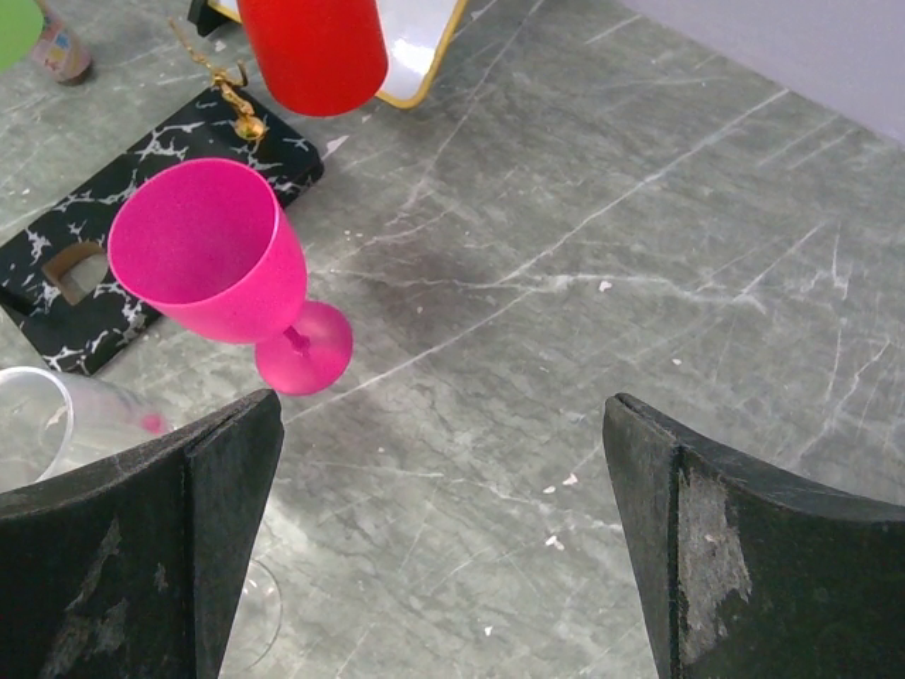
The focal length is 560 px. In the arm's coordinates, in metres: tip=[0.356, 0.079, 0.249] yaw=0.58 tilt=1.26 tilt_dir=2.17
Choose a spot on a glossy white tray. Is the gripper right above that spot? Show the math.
Glossy white tray: pixel (419, 27)
Where the gripper would land: (482, 492)
Offset right in the image ≈ -0.045 m
Offset up in the image ≈ 0.358 m
Image right, in the arm's axes = (cos(yaw), sin(yaw)) = (cos(0.58), sin(0.58)) = (0.836, 0.548)
Image up, in the arm's axes = (-sin(yaw), cos(yaw)) = (-0.548, 0.836)
Move = offset right × image right + offset up × image up = -0.045 × (0.836, 0.548) + 0.358 × (-0.548, 0.836) = (-0.234, 0.275) m
Target = tip + move = (0.356, 0.079) + (-0.234, 0.275) = (0.122, 0.354) m
Distance to move = √((-0.234)² + 0.275²) = 0.361 m
Lined up (within 0.02 m)? 0.361 ≥ 0.02, so no
